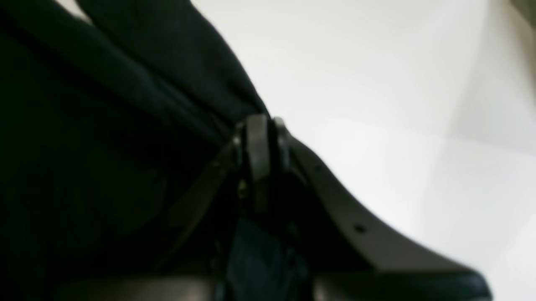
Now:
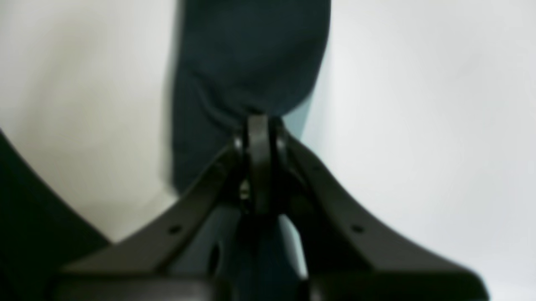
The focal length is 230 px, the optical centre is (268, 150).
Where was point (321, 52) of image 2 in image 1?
out of view
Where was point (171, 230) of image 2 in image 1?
on the gripper
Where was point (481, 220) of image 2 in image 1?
[320, 72]
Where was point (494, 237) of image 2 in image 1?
[329, 84]
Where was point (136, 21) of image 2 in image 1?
out of view
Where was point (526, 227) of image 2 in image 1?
[351, 78]
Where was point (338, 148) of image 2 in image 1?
[211, 15]
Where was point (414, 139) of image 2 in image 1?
[272, 12]
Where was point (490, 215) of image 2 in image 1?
[326, 69]
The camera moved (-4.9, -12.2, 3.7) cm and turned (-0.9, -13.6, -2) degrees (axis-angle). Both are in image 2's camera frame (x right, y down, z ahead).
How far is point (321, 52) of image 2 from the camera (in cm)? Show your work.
Same point in image 1: out of view, so can't triangulate
Depth by eye ≈ 17.2 cm
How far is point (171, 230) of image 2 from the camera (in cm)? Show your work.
Same point in image 1: it moves with the camera, so can't triangulate
Depth by eye ≈ 5.8 cm
